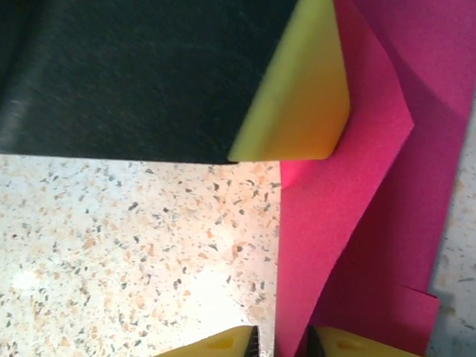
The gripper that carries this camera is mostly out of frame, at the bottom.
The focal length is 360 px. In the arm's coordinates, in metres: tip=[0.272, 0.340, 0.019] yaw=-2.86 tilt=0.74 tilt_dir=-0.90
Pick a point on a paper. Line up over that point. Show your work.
Paper: pixel (413, 51)
Spot straight below the gripper: (283, 343)
Error right in the picture ≈ 0.039 m
Error up in the picture ≈ 0.080 m
Picture right, in the arm's axes = (cos(yaw), sin(yaw)) = (cos(-2.86), sin(-2.86)) = (-0.961, -0.278)
Picture up, in the arm's axes = (-sin(yaw), cos(yaw)) = (0.278, -0.961)
Move = error right * picture right + error up * picture up = 0.039 * (-0.961, -0.278) + 0.080 * (0.278, -0.961) = (-0.015, -0.088) m
Goal = tip + move = (0.272, 0.340) + (-0.015, -0.088) = (0.257, 0.252) m
Length of the move = sqrt((-0.015)^2 + (-0.088)^2) = 0.089 m
Already lined up (within 0.02 m)? 0.089 >= 0.02, so no
